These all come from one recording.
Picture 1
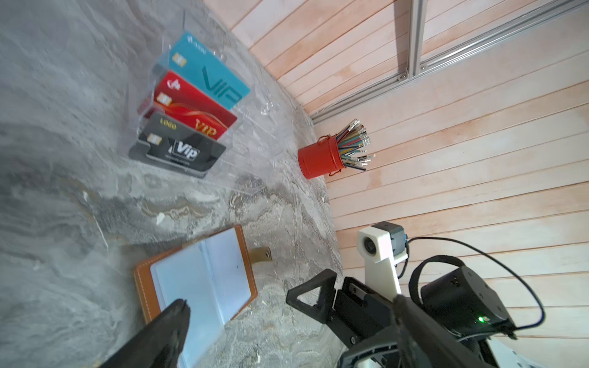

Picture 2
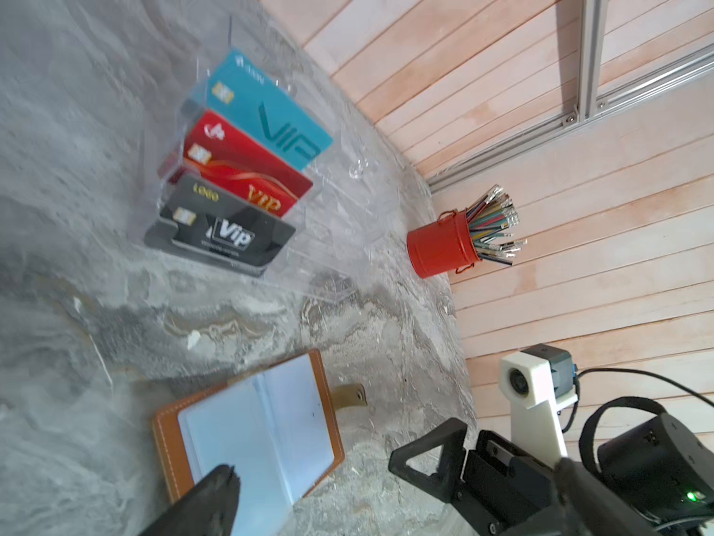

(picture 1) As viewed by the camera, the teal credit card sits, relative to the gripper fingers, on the left.
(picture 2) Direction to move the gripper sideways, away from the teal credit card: right.
